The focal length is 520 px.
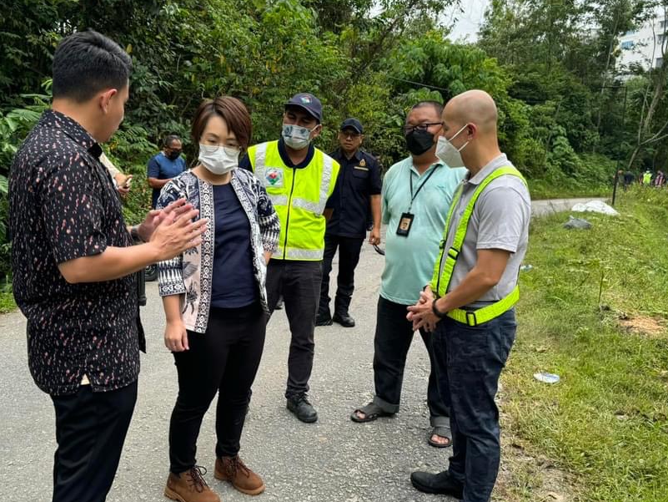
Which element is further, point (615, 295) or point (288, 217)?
point (615, 295)

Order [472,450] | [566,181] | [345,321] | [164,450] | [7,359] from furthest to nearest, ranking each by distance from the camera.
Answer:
[566,181] > [345,321] > [7,359] > [164,450] > [472,450]

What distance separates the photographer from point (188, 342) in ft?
7.19

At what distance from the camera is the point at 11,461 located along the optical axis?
8.97 ft

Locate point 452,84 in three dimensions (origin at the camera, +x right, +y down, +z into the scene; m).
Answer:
(4.07, -5.71, 18.31)

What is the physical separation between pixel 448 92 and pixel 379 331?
16754 mm

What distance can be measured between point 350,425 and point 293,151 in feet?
5.92

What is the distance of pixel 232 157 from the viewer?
2.34m

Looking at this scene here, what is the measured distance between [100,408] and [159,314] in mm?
3776

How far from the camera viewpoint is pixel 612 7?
1269 inches

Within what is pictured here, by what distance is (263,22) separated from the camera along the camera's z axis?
31.4 ft

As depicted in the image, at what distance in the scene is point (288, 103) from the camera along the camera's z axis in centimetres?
326

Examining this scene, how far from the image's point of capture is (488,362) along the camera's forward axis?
2.31 m

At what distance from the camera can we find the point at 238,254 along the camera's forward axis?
7.68ft

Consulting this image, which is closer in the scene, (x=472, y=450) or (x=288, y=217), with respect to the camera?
(x=472, y=450)

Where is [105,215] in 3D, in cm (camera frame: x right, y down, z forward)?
(-71, -11, 161)

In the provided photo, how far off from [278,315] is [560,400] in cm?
286

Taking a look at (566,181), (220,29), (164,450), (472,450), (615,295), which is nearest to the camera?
(472,450)

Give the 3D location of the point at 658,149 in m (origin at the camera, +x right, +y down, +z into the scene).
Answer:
(22.90, -7.17, 37.83)

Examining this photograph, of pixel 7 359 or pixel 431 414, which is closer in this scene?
pixel 431 414

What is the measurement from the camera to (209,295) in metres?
2.26

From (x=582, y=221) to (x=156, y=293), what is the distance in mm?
10681

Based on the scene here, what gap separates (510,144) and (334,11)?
13.8 meters
